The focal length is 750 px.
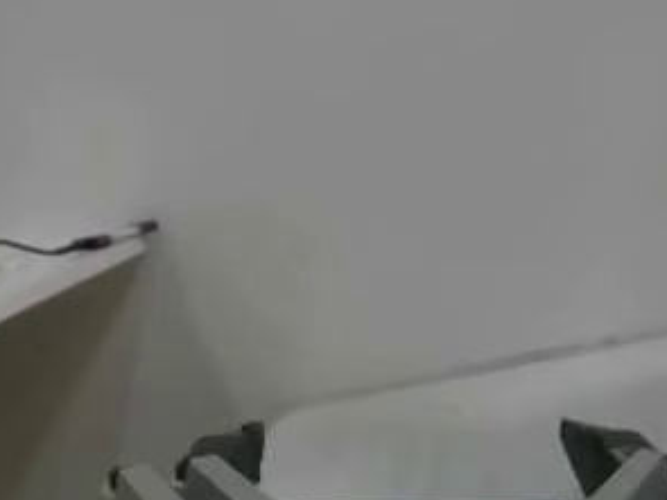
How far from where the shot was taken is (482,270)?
2.299 feet

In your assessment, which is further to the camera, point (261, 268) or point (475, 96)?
point (261, 268)

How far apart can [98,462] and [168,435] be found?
3.86 inches

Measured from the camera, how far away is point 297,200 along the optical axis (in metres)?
0.73

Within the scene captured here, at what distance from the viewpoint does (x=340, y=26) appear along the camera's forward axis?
0.68 meters

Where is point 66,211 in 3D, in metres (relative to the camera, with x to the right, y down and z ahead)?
(-0.277, -0.040, 0.789)

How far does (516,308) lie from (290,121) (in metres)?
0.28

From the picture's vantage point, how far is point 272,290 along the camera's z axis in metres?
0.76

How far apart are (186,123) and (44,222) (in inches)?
7.77

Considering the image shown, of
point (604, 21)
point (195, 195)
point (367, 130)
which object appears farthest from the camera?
point (195, 195)

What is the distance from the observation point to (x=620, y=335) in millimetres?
683

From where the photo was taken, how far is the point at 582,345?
27.30 inches

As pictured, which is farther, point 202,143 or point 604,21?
point 202,143

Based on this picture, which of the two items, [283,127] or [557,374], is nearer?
[557,374]

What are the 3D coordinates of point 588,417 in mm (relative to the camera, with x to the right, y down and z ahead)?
(197, 129, 562)

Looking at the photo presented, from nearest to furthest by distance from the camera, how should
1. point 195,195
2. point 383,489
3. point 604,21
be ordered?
point 383,489 < point 604,21 < point 195,195

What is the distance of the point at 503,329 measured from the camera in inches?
27.93

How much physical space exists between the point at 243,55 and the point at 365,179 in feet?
0.54

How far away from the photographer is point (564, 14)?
631mm

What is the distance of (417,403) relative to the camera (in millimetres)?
670

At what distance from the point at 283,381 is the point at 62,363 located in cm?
25.4

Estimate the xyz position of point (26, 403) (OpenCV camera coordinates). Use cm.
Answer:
(-34.9, 17.5, 86.0)

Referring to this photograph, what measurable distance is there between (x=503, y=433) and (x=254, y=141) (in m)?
0.36
